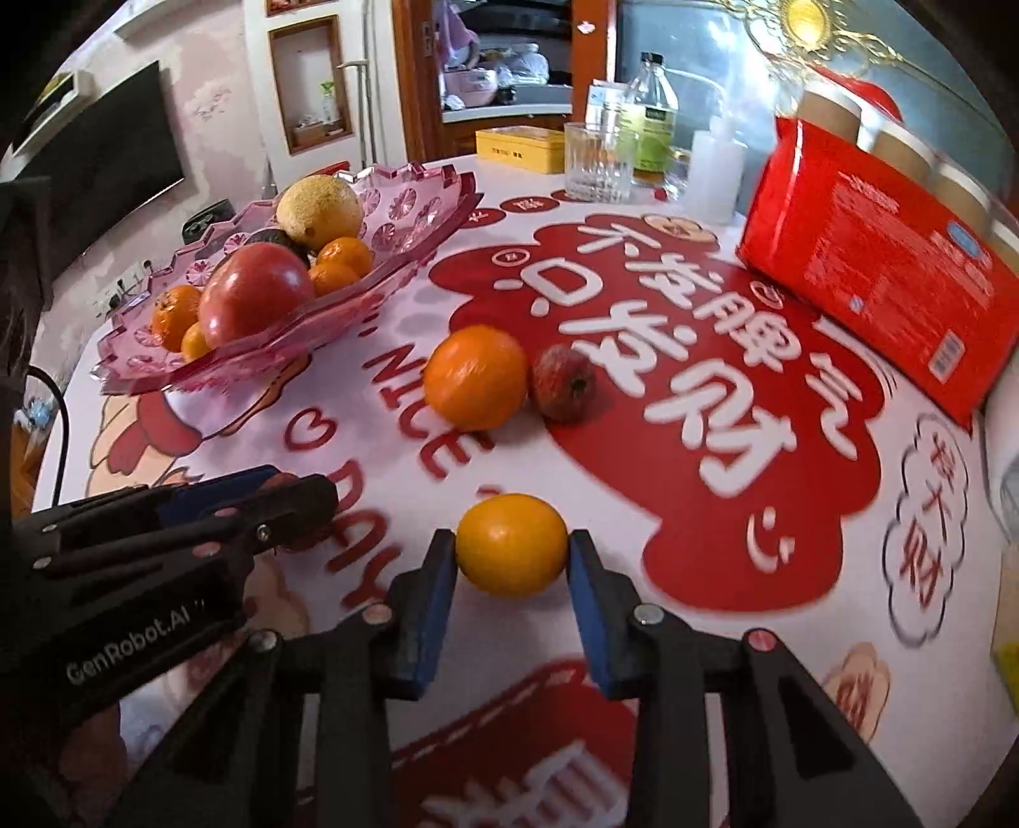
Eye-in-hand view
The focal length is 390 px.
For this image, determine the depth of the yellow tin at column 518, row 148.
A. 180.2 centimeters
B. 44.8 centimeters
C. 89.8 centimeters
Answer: B. 44.8 centimeters
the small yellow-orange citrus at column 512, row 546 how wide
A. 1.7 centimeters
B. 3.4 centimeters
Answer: B. 3.4 centimeters
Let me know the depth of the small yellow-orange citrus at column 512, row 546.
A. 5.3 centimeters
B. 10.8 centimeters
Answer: B. 10.8 centimeters
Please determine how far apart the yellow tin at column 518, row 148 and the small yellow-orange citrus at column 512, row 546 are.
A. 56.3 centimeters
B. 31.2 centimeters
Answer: A. 56.3 centimeters
